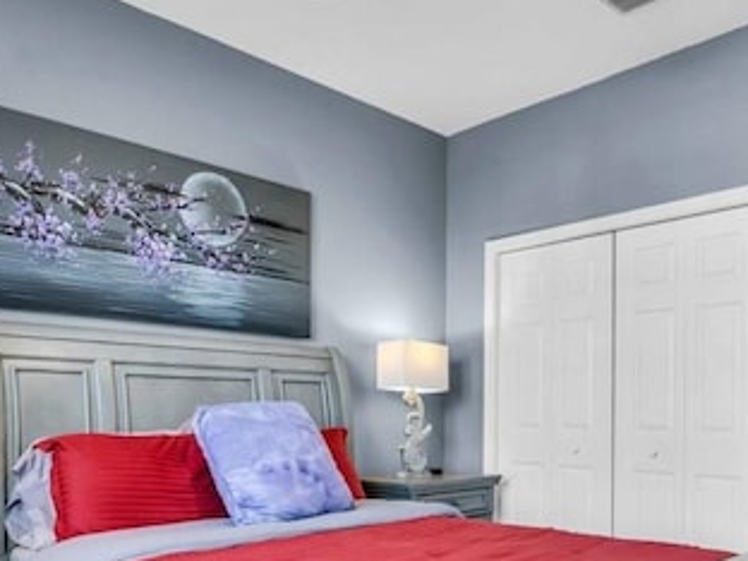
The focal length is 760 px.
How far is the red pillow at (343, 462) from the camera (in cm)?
331.2
